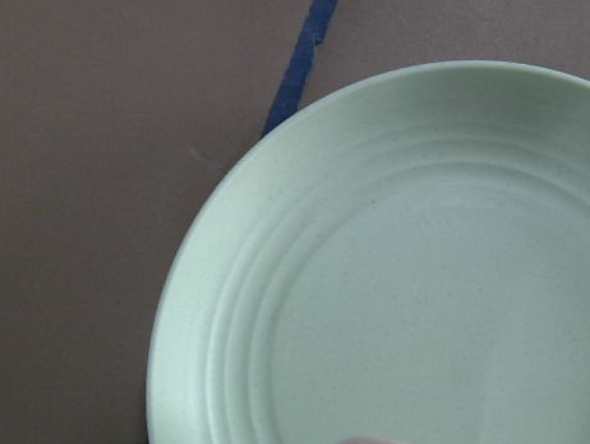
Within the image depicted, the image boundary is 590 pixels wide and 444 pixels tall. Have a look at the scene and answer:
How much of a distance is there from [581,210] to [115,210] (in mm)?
191

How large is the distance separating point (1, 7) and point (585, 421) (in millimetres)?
296

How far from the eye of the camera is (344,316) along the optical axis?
0.237 m

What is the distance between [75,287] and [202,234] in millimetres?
61

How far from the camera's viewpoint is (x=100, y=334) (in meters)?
0.244

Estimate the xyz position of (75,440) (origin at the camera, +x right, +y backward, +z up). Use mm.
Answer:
(-87, -240, -87)

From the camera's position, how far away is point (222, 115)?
0.253 metres

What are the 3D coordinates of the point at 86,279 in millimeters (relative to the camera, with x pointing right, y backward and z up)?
(-85, -247, -24)

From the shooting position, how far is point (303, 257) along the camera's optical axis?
0.240 meters

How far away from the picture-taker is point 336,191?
0.239 m

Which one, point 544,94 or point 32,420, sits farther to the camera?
point 32,420

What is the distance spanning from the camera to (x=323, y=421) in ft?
0.761

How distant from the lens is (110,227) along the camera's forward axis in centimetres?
24.9

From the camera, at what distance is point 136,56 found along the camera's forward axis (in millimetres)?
257

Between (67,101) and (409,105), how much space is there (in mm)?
143

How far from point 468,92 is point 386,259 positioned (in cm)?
7.3

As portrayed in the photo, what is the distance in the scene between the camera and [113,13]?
0.260m

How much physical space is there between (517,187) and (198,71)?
142 millimetres

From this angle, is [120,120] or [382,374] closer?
[382,374]

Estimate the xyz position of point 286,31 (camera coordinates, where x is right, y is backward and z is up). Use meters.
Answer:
(-0.003, -0.256, 0.081)

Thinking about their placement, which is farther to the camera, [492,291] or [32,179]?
[32,179]
